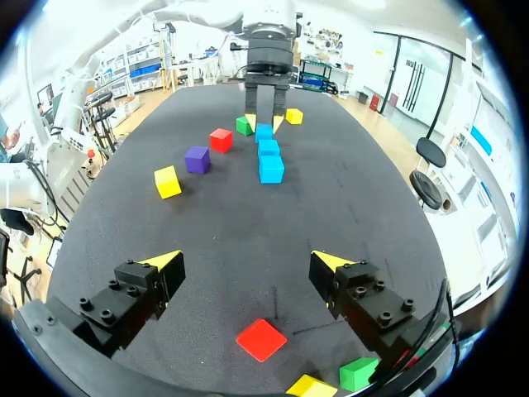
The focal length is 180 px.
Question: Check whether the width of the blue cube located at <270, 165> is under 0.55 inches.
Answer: No.

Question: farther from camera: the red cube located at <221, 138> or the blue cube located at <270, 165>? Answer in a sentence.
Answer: Ranking the red cube located at <221, 138> and the blue cube located at <270, 165> by depth, the farther comes out as the red cube.

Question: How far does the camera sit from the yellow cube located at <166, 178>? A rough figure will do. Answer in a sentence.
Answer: The camera is separated from the yellow cube located at <166, 178> by 8 inches.

